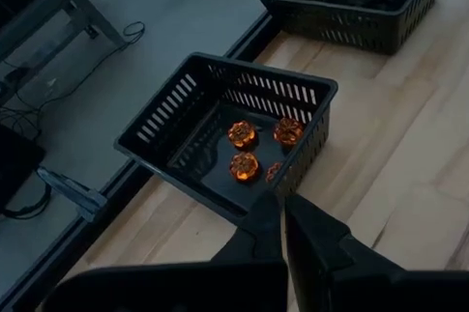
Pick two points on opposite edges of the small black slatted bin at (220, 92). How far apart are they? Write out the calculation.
Physical size ≈ 11.0 cm
Edge pixels: (187, 194), (268, 67)
Size in the image = √((268 − 187)² + (194 − 67)²) = 151 px
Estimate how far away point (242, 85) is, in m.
0.270
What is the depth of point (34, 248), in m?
1.506
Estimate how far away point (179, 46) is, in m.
2.035
